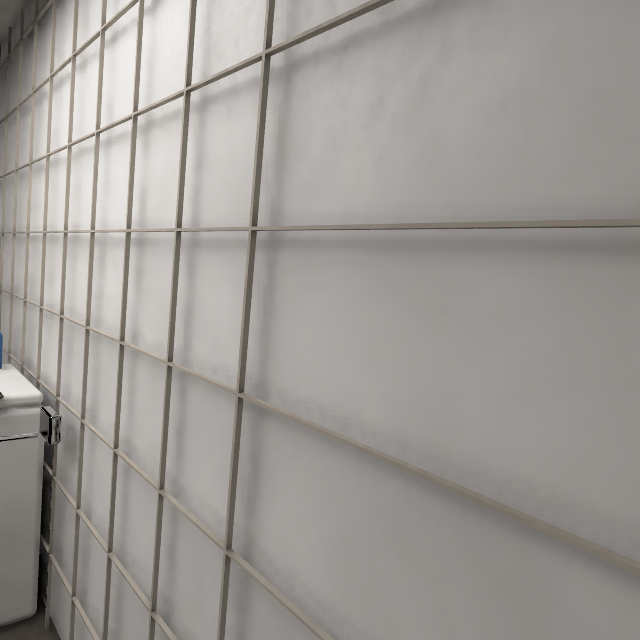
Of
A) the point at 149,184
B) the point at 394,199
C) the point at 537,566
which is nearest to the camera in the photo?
the point at 537,566

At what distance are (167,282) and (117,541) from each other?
0.796 meters

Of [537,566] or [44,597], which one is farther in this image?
[44,597]

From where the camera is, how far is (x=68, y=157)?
1.780 m

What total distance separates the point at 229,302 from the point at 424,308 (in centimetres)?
48.2

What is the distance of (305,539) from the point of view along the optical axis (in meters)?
0.835

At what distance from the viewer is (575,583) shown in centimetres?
51.4

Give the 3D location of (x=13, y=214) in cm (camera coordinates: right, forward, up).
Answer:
(-148.2, 246.9, 51.0)

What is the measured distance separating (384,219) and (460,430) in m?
0.301

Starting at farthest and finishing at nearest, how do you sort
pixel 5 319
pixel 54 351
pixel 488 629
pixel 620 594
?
pixel 5 319, pixel 54 351, pixel 488 629, pixel 620 594

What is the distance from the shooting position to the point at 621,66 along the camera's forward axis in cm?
48.8

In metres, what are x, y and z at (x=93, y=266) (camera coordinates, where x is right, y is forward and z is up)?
(-0.739, 1.665, 0.174)

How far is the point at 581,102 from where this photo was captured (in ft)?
1.691

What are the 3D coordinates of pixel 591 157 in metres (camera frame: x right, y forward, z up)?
(0.270, 0.507, 0.162)

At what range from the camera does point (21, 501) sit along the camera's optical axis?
1906mm

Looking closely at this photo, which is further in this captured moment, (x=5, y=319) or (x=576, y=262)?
(x=5, y=319)

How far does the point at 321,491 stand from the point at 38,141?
218.3 cm

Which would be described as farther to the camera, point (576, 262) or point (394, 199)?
point (394, 199)

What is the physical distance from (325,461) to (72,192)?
60.98 inches

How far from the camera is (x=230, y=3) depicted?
3.390 feet

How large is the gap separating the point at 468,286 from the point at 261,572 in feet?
2.153

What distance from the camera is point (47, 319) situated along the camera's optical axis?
2101 mm

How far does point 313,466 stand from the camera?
0.822 metres
